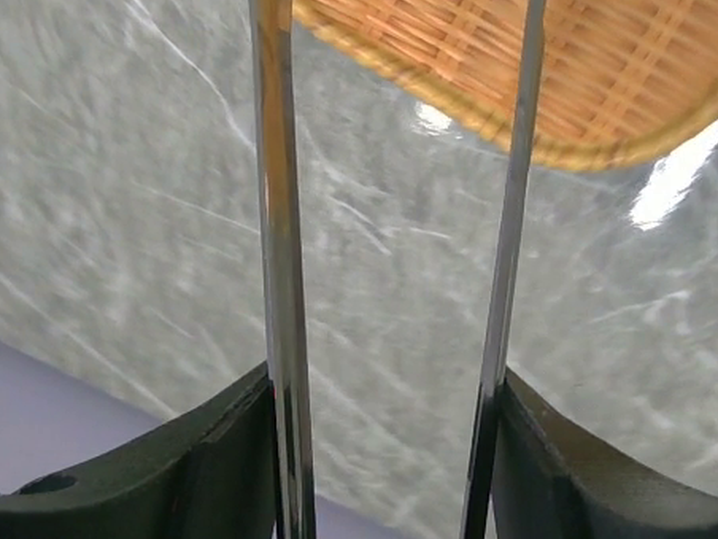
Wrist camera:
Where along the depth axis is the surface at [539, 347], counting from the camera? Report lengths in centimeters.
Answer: 31.1
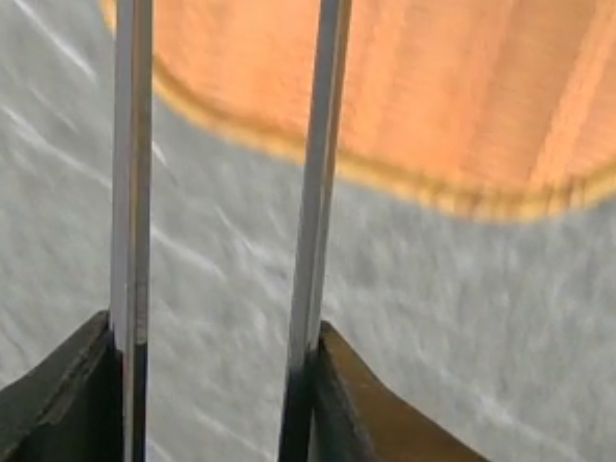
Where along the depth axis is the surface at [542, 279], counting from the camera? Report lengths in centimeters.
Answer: 32.8
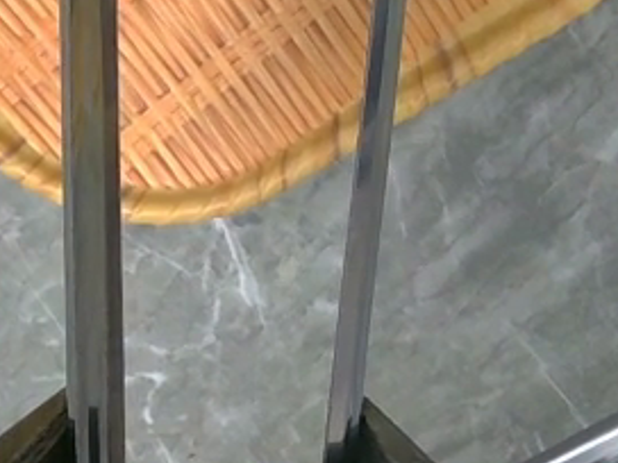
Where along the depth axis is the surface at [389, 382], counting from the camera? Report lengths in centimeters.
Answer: 30.7
